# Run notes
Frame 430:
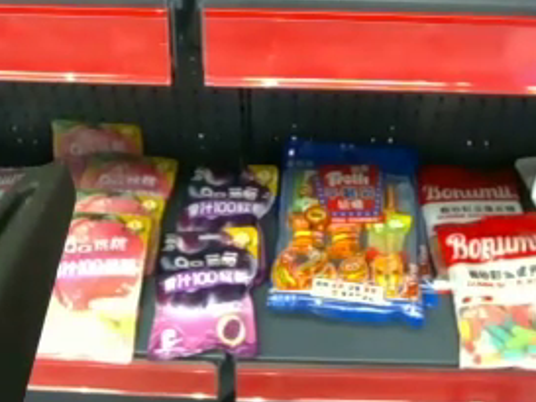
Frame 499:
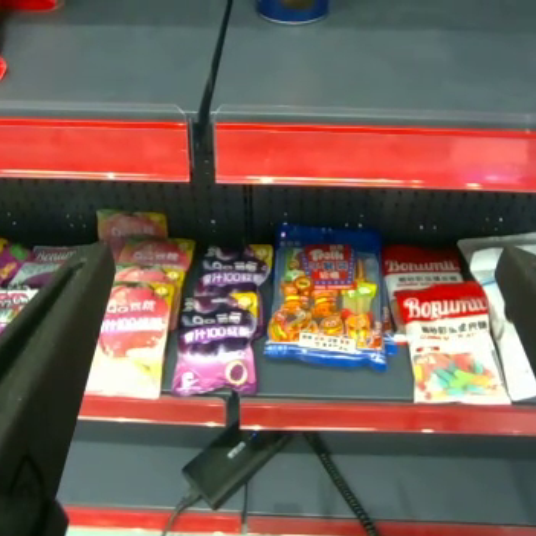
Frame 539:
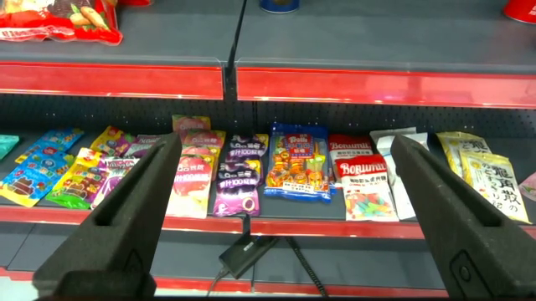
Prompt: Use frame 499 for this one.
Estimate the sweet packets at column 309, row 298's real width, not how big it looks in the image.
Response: 156mm

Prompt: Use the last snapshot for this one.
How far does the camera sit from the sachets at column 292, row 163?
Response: 709mm

